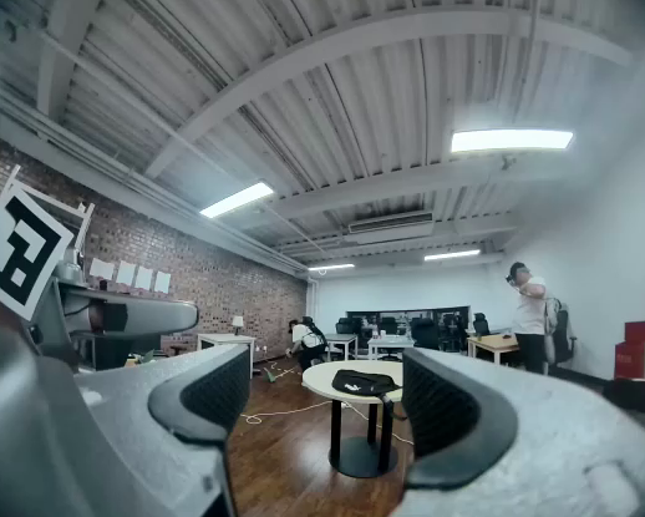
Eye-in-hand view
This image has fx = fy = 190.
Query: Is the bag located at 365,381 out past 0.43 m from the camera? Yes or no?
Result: Yes.
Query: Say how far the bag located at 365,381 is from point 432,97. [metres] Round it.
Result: Around 2.3 m.
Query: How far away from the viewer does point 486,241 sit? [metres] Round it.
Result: Around 3.9 m.
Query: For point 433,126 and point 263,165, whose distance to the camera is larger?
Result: Point 263,165.
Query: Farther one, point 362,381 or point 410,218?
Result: Point 410,218.
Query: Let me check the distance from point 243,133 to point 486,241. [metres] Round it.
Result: Around 5.5 m.
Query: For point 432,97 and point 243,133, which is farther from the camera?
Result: Point 243,133.
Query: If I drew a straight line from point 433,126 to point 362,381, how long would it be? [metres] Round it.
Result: Around 2.3 m.
